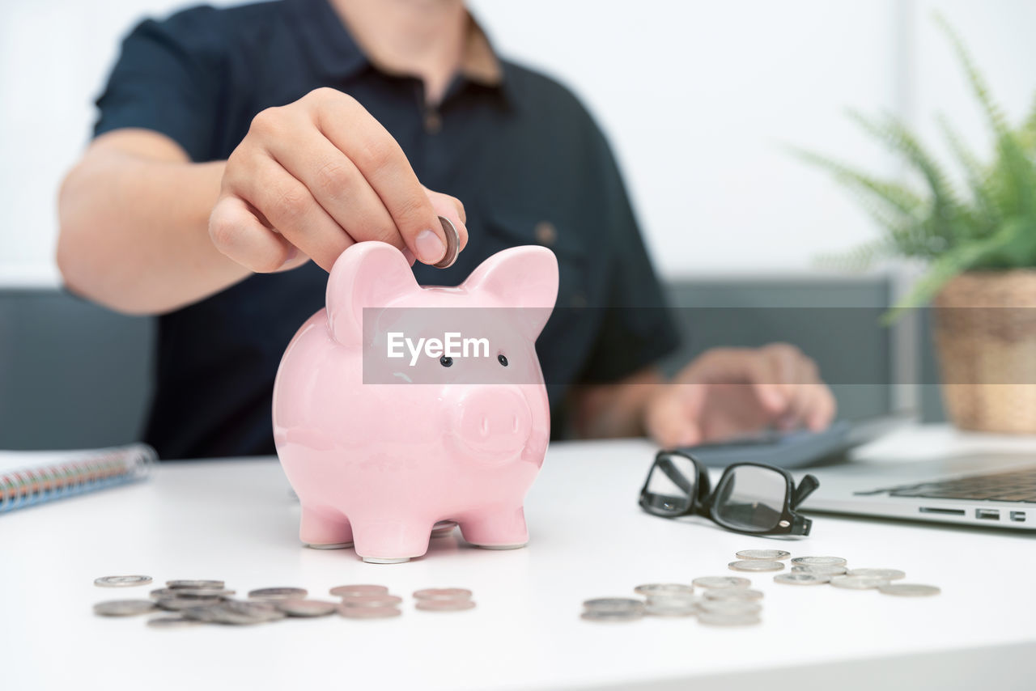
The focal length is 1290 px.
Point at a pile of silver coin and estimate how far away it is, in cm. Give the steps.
Location: (267, 601)
Endpoints: (93, 607), (473, 601)
Size in pixels = √((473 - 93)² + (607 - 601)²) = 380 px
True size ≈ 17.8 cm
Distance from the camera = focal length · true size / size in pixels = 1290 · 17.8 / 380 = 60.4 cm
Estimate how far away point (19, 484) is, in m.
0.853
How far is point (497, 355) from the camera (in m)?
0.700
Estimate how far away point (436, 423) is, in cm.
67.7
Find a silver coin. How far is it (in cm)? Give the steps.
Location: (185, 603)
Endpoints: (156, 604), (222, 599)
Size in pixels = √((222 - 156)² + (604 - 599)²) = 66 px
True size ≈ 3.1 cm
Distance from the camera = focal length · true size / size in pixels = 1290 · 3.1 / 66 = 60.6 cm
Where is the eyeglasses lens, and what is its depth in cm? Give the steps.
Location: (750, 498)
Endpoints: (715, 512), (787, 485)
Size in pixels = √((787 - 715)² + (512 - 485)²) = 77 px
True size ≈ 4.6 cm
Distance from the camera = focal length · true size / size in pixels = 1290 · 4.6 / 77 = 77.1 cm
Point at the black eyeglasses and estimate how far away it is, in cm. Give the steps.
Location: (732, 494)
Endpoints: (644, 482), (810, 521)
Size in pixels = √((810 - 644)² + (521 - 482)²) = 171 px
True size ≈ 10.5 cm
Distance from the camera = focal length · true size / size in pixels = 1290 · 10.5 / 171 = 79.2 cm
